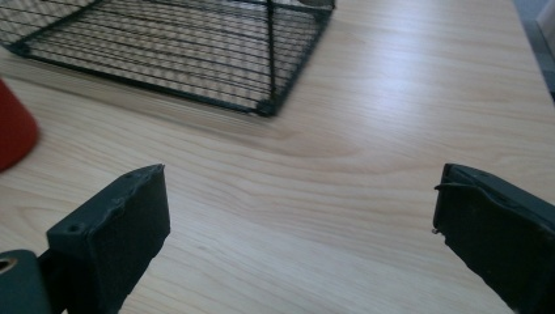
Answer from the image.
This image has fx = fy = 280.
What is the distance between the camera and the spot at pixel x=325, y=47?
I'd say 12.2 in.
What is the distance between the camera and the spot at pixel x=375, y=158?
I'd say 8.3 in.
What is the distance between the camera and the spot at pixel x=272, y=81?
I'd say 8.2 in.
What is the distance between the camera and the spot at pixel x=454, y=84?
I'd say 10.4 in.
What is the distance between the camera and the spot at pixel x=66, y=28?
I'd say 13.7 in.
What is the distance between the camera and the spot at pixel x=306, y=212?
I'd say 7.2 in.
